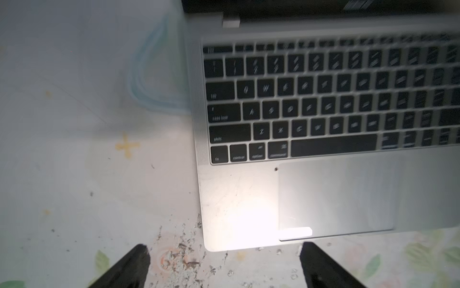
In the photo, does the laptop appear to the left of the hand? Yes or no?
No
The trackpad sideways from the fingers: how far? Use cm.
12.7 right
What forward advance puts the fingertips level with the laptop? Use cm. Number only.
10.4
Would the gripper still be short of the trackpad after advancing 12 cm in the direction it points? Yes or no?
No
